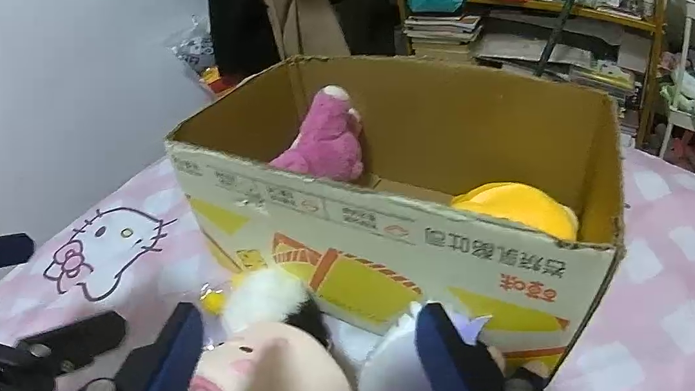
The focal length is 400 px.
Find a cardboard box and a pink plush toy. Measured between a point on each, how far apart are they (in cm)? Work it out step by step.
Cardboard box: at (381, 242), depth ≈ 16.7 cm
Pink plush toy: at (327, 150), depth ≈ 26.5 cm
Offset in the image plane ≈ 5.7 cm
Depth offset = 26.5 - 16.7 = 9.8 cm
Distance = √(offset in the image plane² + depth offset²) = √(5.7² + 9.8²) = 11.3 cm
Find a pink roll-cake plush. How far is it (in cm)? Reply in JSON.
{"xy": [270, 388], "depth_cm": 15.6}
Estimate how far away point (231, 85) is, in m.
1.121
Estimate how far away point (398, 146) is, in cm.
30.4
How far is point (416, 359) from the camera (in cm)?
15.4
